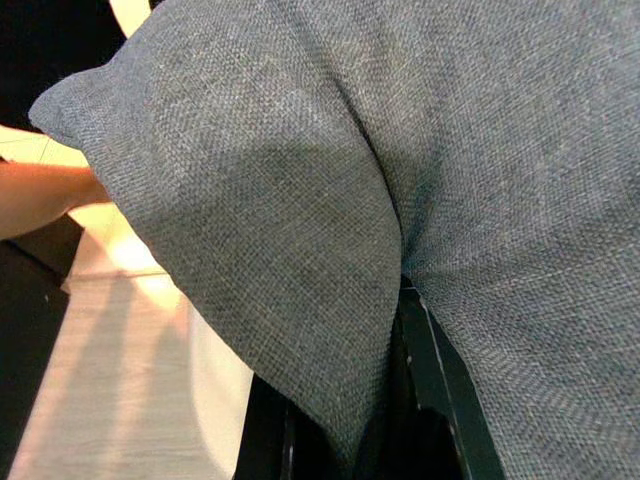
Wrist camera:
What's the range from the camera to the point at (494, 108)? 8.0 cm
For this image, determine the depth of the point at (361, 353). 6.9 cm
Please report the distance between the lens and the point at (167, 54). 7.5 cm
